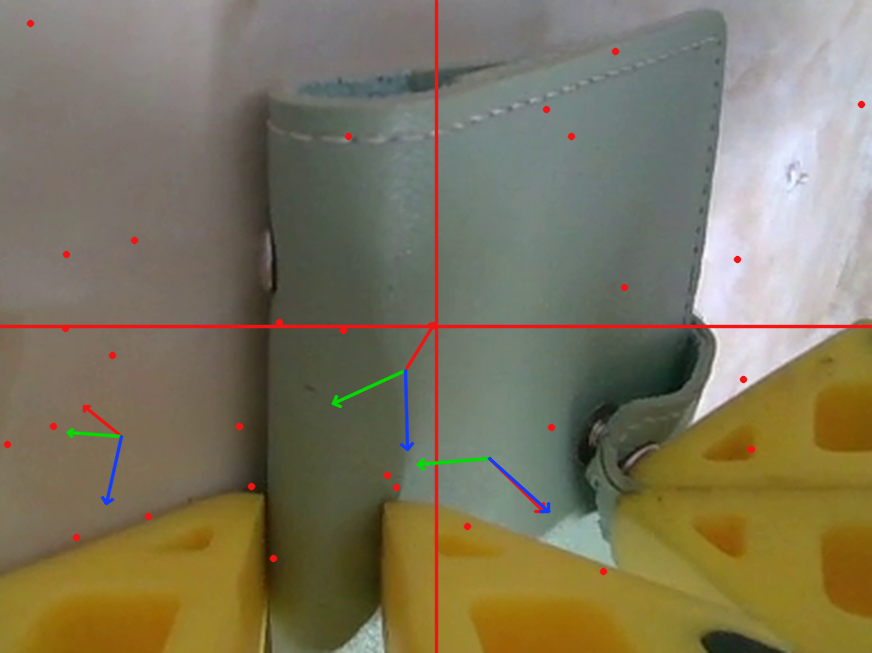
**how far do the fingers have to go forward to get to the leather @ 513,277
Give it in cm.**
~1.1 centimetres

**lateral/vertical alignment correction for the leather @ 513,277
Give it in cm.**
right by 1.9 centimetres; up by 2.6 centimetres

